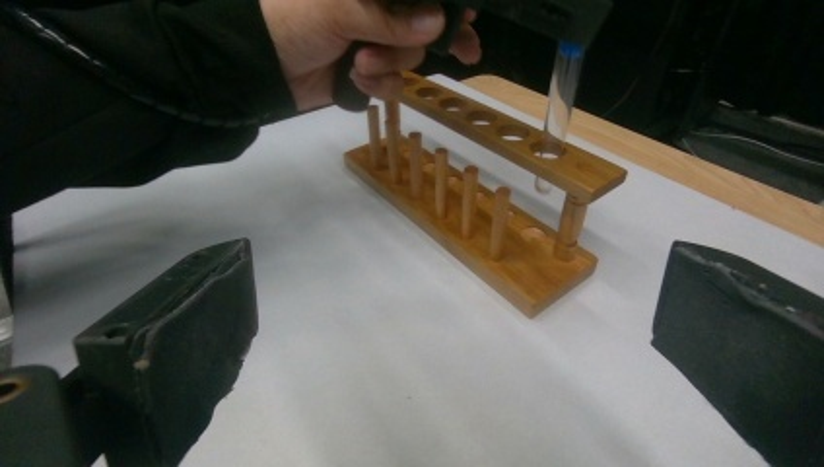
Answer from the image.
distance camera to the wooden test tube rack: 295 mm.
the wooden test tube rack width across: 104 mm.
